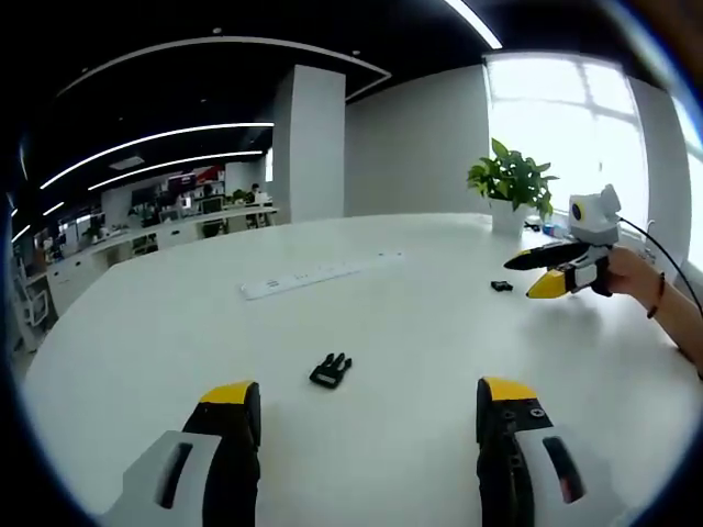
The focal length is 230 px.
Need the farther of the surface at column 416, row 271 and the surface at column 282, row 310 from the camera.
surface at column 416, row 271

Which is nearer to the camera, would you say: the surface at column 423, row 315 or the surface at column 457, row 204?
surface at column 423, row 315

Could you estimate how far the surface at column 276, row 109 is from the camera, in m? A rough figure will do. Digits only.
2.1

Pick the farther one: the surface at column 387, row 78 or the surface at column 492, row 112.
surface at column 387, row 78

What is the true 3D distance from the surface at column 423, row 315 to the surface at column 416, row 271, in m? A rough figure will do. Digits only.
0.1

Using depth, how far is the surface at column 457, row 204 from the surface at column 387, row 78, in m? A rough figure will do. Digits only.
1.9

